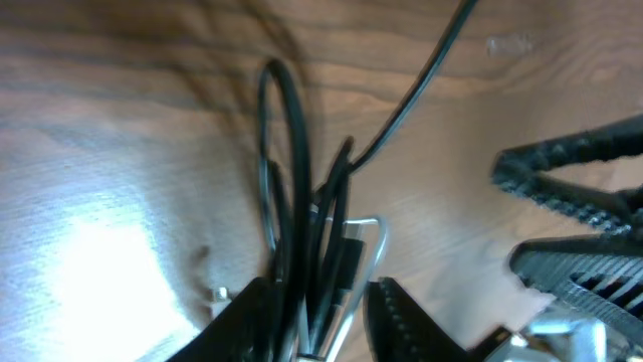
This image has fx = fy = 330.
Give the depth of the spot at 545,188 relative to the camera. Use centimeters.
about 12.4 cm

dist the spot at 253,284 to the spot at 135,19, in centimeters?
about 12.3 cm

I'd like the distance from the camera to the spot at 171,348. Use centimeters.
about 19.3 cm

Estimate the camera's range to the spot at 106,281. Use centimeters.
about 16.0 cm

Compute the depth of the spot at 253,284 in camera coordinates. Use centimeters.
about 8.5 cm

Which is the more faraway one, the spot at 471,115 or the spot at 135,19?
the spot at 471,115

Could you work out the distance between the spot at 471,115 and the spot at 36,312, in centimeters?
about 33.3 cm

